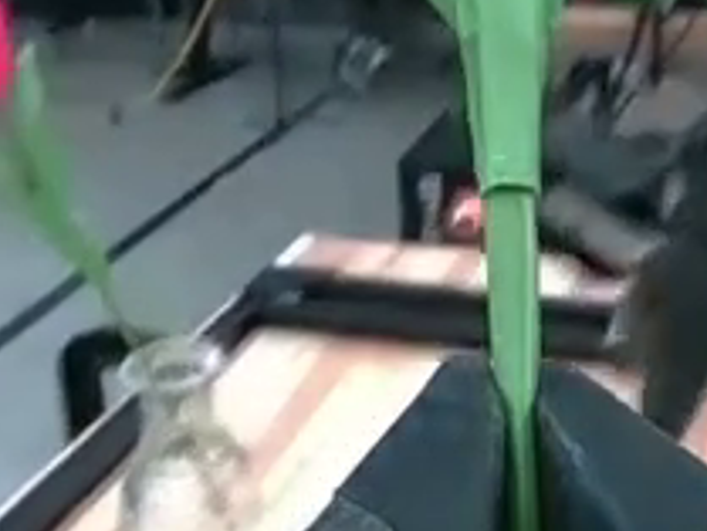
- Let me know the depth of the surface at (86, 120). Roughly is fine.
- approximately 4.6m
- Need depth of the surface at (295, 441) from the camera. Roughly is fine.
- approximately 0.7m
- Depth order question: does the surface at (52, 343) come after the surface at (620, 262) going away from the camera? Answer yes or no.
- yes
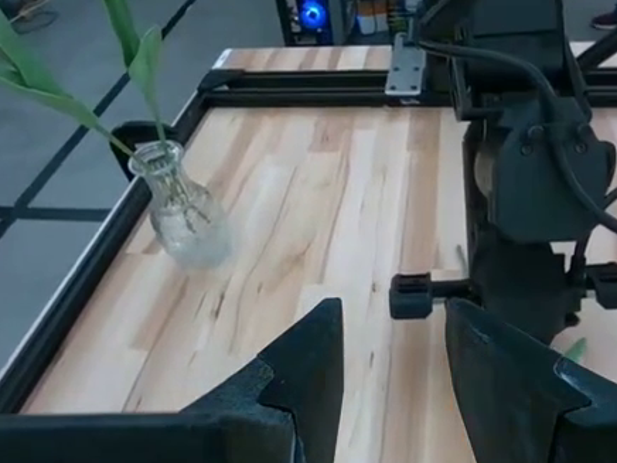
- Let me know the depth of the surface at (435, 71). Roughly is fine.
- approximately 0.6m
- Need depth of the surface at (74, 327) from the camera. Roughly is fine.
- approximately 0.5m
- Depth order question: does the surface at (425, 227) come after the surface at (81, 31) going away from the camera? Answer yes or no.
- no
